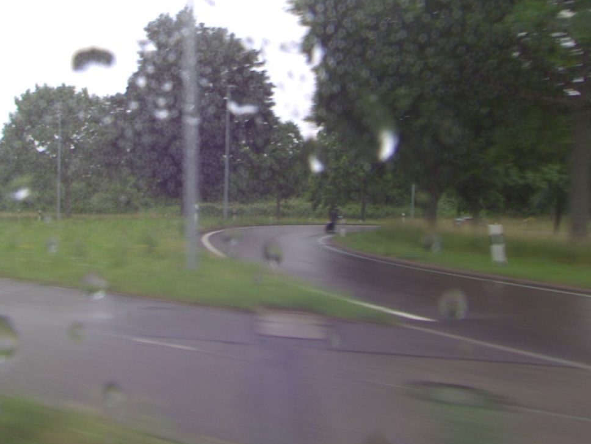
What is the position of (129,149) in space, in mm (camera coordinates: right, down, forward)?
(-10975, -4567, 38194)

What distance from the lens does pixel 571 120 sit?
21.4 metres

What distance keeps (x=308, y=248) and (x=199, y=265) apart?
12.8 m

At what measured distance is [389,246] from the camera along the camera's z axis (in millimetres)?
24123

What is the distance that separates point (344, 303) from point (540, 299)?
4728mm

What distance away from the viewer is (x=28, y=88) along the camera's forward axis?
2145 inches

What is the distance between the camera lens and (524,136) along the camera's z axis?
1820 centimetres

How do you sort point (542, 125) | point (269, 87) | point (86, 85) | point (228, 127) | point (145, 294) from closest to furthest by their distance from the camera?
point (145, 294) < point (542, 125) < point (269, 87) < point (228, 127) < point (86, 85)

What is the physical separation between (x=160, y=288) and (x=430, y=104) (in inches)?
674

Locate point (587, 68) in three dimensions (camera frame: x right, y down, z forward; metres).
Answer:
(8.05, -4.17, 17.97)

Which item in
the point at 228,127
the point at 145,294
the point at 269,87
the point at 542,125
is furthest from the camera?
the point at 228,127

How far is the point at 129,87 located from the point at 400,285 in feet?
109

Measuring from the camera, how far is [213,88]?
139 ft

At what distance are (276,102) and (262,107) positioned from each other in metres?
3.53

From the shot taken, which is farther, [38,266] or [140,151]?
[140,151]

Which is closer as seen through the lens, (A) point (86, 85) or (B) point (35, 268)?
(B) point (35, 268)

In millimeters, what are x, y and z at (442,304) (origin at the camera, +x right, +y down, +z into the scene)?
(2262, 1227, 9912)

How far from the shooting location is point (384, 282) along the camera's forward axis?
41.0 feet

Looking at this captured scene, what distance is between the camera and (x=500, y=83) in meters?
18.1

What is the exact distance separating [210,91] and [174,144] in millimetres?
10299

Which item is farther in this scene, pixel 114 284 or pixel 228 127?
pixel 228 127

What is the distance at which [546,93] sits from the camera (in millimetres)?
18330

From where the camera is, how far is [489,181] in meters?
38.2
